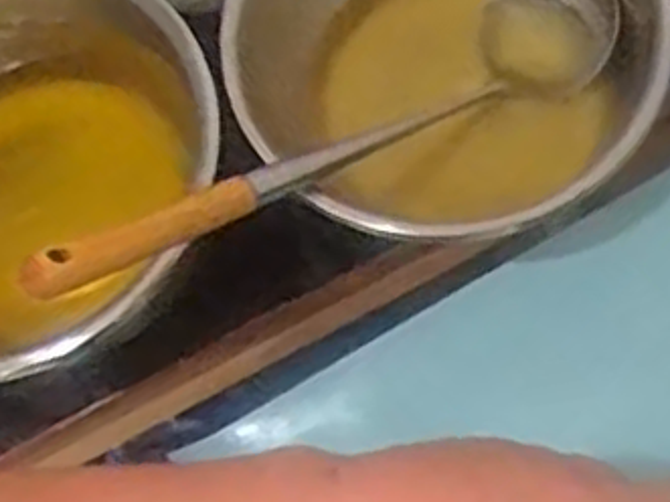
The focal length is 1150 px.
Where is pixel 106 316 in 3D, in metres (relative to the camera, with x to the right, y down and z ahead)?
(-0.118, 0.035, 0.639)

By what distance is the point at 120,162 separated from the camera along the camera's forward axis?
81.2 centimetres

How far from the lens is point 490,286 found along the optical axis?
0.69 meters

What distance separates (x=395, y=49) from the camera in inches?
30.37

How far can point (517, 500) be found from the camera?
0.40 m

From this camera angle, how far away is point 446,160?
0.73 metres

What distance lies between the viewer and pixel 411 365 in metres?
0.67

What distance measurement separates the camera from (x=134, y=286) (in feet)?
2.08

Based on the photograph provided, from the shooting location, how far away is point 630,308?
676 mm

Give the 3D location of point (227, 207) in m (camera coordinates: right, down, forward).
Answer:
(-0.052, -0.022, 0.603)

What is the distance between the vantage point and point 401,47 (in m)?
0.77

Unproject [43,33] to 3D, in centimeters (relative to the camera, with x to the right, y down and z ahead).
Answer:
(-17.8, -13.6, 76.8)

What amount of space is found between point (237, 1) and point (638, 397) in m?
0.34
